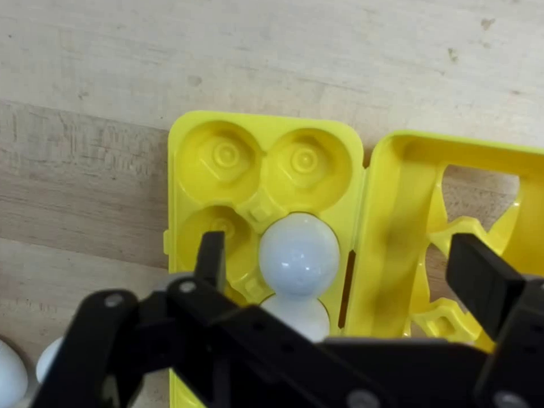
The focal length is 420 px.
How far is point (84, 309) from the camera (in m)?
0.103
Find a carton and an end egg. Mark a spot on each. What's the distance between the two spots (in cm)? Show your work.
Carton: at (263, 125), depth: about 21.2 cm
End egg: at (299, 255), depth: about 21.2 cm
Offset across the image: about 6.9 cm
Depth offset = 21.2 - 21.2 = 0.0 cm
Distance = sqrt(offset across the image^2 + depth offset^2) = sqrt(6.9^2 + 0.0^2) = 6.9 cm
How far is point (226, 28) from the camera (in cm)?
22.6
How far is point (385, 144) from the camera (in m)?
0.213
